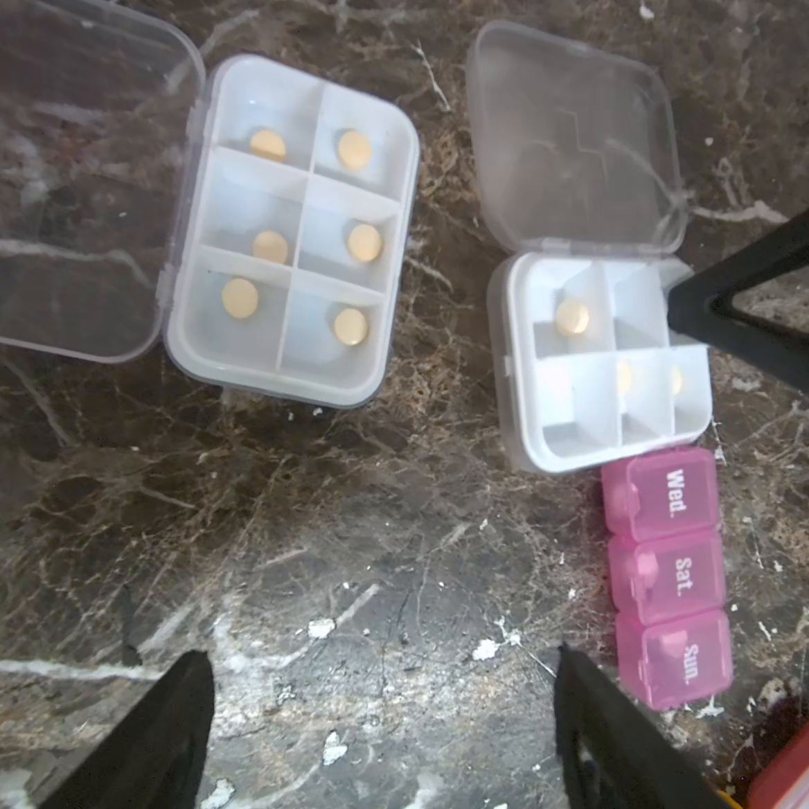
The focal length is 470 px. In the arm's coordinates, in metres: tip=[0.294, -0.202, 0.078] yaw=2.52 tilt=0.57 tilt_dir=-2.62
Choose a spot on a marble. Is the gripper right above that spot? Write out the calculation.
Marble: at (2, 523)
Going straight down, the gripper lands at: (331, 579)
Error right in the image ≈ -0.098 m
Error up in the image ≈ 0.023 m
Image right, in the arm's axes = (cos(yaw), sin(yaw)) = (cos(2.52), sin(2.52)) = (-0.813, 0.582)
Image up, in the arm's axes = (-sin(yaw), cos(yaw)) = (-0.582, -0.813)
Move = error right · image right + error up · image up = -0.098 · (-0.813, 0.582) + 0.023 · (-0.582, -0.813) = (0.066, -0.076) m
Target = tip + move = (0.294, -0.202) + (0.066, -0.076) = (0.360, -0.278) m
Length of the move = √(0.066² + (-0.076)²) = 0.101 m
Lined up (within 0.02 m)? 0.101 ≥ 0.02, so no
